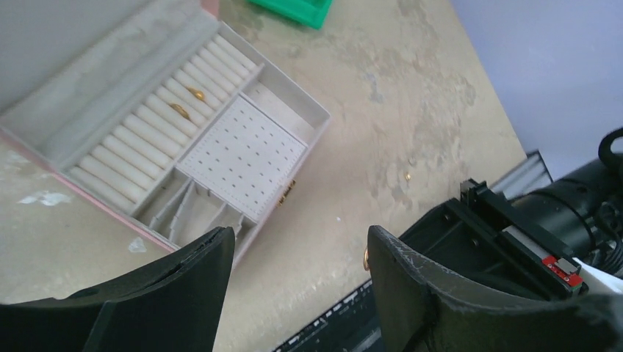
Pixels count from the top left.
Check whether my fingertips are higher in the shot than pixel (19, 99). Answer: no
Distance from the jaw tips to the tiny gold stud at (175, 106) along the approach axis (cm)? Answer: 18.5 centimetres
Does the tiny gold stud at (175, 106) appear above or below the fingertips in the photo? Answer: above
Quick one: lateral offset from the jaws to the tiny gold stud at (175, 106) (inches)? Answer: 5.2 inches to the left
